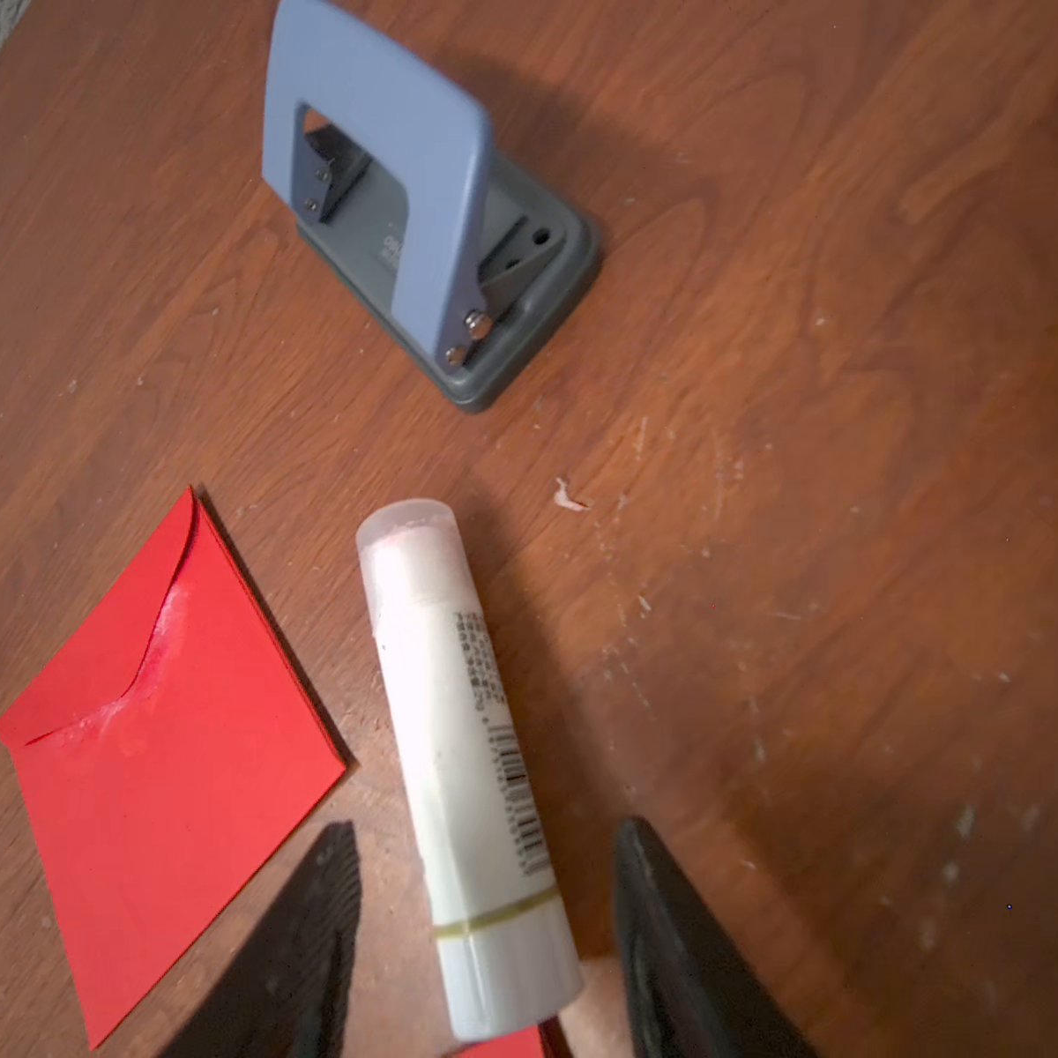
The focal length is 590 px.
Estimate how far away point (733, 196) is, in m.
0.15
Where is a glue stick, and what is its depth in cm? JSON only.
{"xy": [497, 912], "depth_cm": 10.9}
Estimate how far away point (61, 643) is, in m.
0.21
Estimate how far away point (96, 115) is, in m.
0.31
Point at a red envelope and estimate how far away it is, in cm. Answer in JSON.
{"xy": [168, 740], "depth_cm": 17.8}
